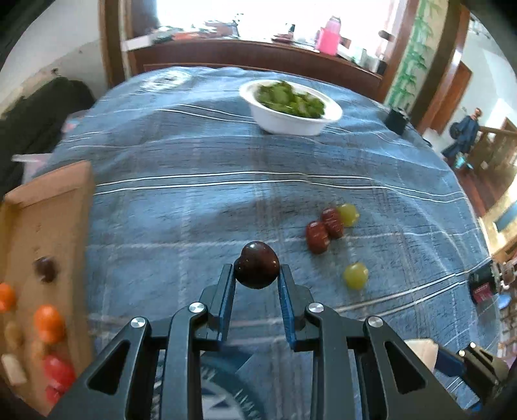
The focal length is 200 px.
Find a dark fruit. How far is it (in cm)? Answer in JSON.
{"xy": [257, 269], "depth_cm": 10.9}
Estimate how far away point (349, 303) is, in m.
0.15
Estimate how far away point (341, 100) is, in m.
0.39
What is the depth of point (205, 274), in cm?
15.3
